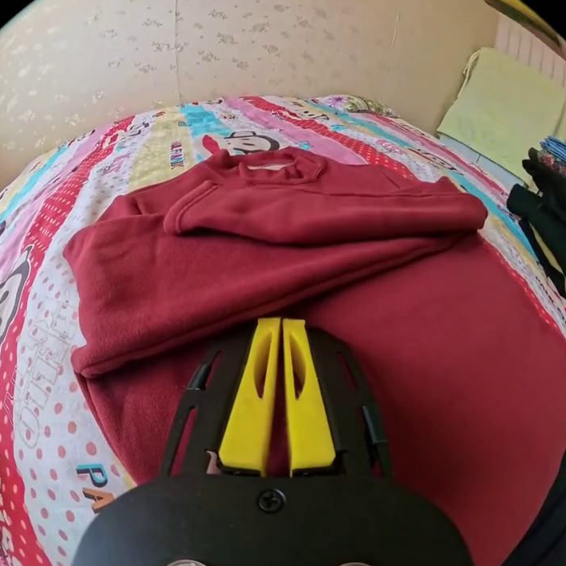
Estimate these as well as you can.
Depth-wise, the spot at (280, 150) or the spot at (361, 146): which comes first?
The spot at (280, 150) is in front.

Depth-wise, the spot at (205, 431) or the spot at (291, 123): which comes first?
The spot at (205, 431) is in front.

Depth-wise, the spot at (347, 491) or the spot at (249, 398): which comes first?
The spot at (347, 491) is in front.

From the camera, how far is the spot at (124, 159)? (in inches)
I'd estimate 15.4 inches.

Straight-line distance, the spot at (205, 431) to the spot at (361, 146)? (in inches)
About 26.9 inches apart.

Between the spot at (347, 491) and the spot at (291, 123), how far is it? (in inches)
Best guess: 35.2 inches.

